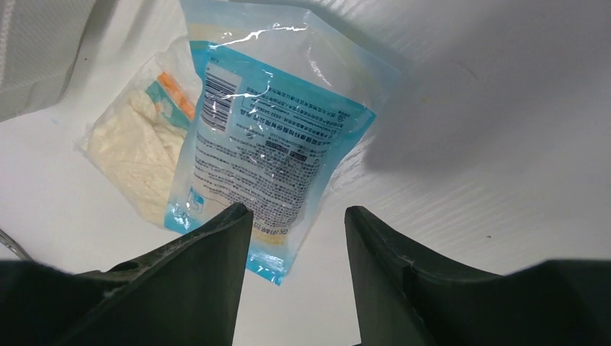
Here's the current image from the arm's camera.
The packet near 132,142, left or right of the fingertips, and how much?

0.107 m to the left

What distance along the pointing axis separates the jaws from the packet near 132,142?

about 0.060 m

